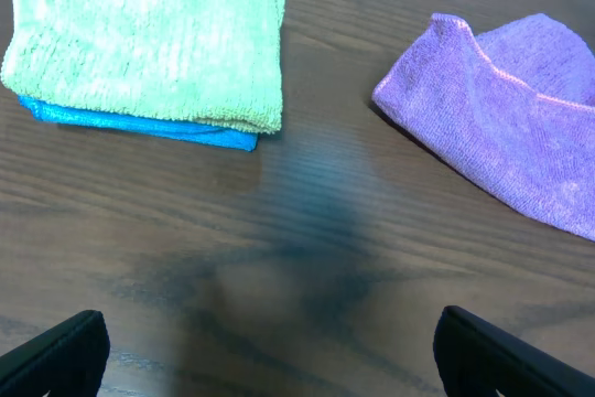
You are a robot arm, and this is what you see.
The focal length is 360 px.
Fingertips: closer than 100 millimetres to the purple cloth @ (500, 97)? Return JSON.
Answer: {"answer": false}
